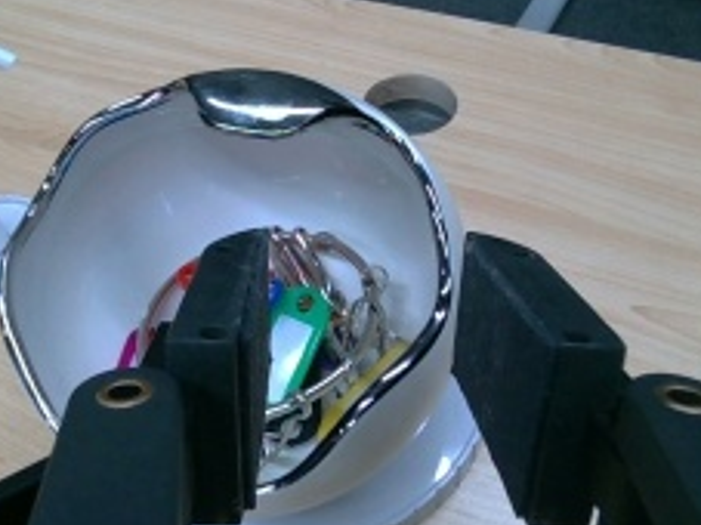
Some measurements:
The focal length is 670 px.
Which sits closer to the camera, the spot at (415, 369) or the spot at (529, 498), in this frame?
The spot at (529, 498), it seems.
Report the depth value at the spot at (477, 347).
0.097 m, roughly.
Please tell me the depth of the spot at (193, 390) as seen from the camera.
Maybe 0.075 m.
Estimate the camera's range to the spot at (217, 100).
The camera is 0.184 m from the spot at (217, 100).
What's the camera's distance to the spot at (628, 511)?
It's about 0.070 m away.
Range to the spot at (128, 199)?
About 0.235 m.
